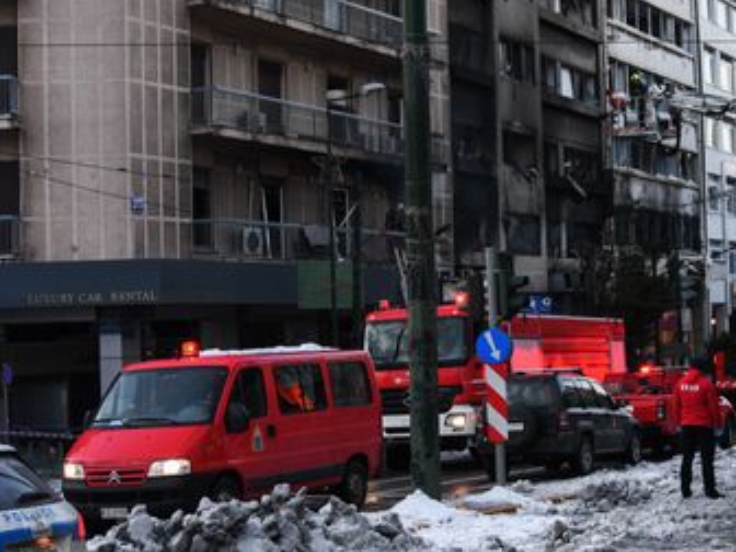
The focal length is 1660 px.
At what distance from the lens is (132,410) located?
1817 centimetres

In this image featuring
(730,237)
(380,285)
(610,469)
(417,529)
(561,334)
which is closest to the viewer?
(417,529)

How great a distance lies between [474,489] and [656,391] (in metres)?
9.76

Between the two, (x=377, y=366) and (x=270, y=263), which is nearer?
(x=377, y=366)

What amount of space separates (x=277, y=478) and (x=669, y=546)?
15.4 feet

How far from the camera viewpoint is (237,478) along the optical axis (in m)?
17.9

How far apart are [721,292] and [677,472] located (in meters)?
50.3

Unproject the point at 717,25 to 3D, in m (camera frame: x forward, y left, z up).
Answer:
(78.05, -16.64, 11.95)

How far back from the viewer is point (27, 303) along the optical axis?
3698 centimetres

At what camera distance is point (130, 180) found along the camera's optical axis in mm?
37244

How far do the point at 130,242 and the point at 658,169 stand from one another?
36.3 meters

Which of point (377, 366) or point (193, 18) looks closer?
point (377, 366)

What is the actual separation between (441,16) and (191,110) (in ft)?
47.0

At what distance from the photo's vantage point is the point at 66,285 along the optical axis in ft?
121

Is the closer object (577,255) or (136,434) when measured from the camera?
(136,434)

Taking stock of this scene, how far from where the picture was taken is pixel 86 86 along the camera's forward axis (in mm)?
37290

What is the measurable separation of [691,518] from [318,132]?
88.2 ft

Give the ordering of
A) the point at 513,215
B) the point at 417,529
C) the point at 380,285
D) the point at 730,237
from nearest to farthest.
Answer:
the point at 417,529
the point at 380,285
the point at 513,215
the point at 730,237

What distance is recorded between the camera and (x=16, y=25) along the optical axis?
3785 centimetres

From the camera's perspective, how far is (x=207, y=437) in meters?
17.4

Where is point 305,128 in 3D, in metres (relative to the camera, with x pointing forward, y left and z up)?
(43.55, 1.62, 3.86)

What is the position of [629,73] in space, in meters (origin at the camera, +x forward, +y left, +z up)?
(67.17, -10.68, 8.27)

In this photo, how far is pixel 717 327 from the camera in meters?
74.1
